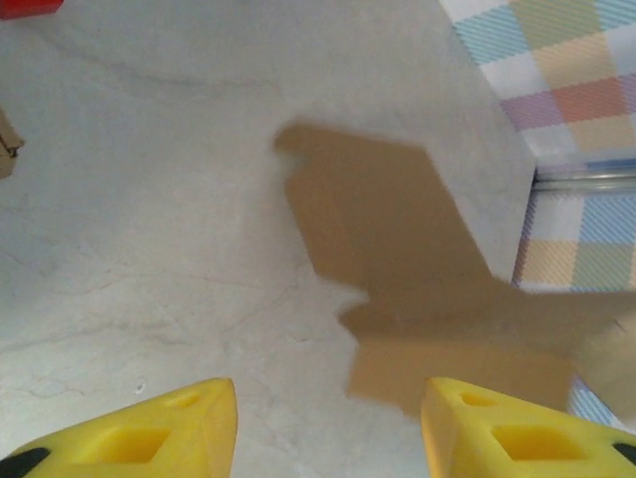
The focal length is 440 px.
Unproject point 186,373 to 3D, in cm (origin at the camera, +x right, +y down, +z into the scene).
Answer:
(-10.2, 10.5, 34.3)

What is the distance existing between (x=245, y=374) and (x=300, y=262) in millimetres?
113

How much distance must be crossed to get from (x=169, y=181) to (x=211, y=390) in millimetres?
269

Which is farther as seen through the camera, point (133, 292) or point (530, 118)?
point (530, 118)

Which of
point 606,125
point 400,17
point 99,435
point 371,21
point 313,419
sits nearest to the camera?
point 99,435

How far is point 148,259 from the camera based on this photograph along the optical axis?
0.32 m

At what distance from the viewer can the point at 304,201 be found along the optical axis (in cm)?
41.0

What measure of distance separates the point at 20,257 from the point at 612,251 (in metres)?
0.86

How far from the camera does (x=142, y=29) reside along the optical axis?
307 mm

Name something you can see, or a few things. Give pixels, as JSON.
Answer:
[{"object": "flat cardboard sheet", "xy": [388, 235]}]

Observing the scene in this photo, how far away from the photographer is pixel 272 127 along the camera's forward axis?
0.39 meters

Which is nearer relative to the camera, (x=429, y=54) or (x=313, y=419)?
(x=313, y=419)

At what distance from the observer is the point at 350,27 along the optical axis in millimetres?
454

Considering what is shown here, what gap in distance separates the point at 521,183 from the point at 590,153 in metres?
0.13

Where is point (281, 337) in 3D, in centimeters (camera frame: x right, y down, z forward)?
(-3.4, 9.1, 40.8)

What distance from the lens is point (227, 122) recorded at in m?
0.36

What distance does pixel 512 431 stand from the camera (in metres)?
0.07

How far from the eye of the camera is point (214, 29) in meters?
0.35
